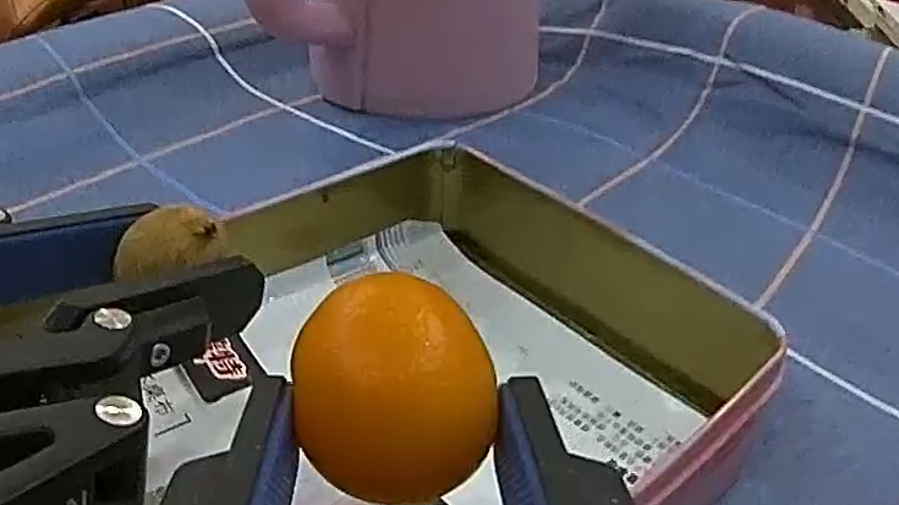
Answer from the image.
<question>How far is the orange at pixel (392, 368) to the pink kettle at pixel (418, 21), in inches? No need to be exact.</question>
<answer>12 inches</answer>
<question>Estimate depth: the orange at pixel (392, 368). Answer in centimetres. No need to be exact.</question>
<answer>11 centimetres</answer>
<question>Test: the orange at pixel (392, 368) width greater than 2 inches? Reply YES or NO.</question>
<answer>NO</answer>
